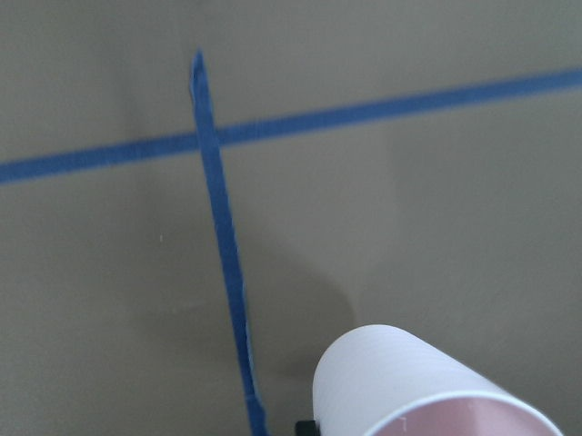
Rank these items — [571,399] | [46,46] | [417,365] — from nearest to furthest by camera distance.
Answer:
[417,365] → [46,46] → [571,399]

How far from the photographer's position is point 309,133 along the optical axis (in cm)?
22.3

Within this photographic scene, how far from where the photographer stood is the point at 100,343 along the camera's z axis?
22.1 cm

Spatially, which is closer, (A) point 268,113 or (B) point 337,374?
(B) point 337,374

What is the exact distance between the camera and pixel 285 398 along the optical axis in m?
0.234

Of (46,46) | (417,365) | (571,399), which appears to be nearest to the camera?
(417,365)

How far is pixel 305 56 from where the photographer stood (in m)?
0.219

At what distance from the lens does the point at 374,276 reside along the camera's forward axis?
0.766ft

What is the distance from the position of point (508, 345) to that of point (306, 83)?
0.189 meters

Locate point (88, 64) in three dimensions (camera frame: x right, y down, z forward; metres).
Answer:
(-0.100, -0.077, 0.208)

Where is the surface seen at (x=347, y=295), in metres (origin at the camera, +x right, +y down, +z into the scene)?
(0.031, 0.041, 0.233)

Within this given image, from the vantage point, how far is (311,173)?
225 millimetres

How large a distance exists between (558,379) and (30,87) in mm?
332

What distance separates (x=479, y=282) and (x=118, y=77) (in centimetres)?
22.2

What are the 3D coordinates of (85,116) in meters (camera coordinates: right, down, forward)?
(-0.102, -0.052, 0.210)

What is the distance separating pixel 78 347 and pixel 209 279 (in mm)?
76

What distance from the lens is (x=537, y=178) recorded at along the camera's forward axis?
0.782 feet

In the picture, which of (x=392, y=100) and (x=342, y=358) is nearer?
(x=342, y=358)

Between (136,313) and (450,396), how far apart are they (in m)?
0.157

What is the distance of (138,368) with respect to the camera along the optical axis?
22.4cm

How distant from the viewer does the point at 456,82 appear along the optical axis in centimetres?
22.8

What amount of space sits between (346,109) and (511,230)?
11.6cm

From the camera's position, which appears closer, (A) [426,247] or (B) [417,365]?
(B) [417,365]
